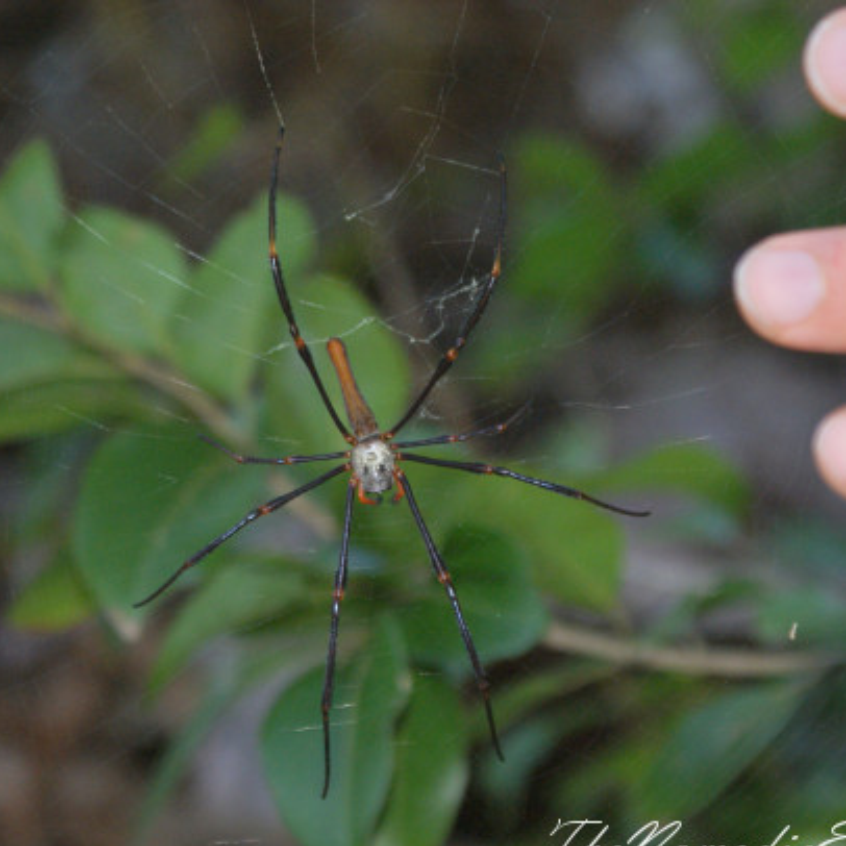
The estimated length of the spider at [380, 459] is 0.10m.
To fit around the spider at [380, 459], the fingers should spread 0.07m.
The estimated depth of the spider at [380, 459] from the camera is 0.24m.
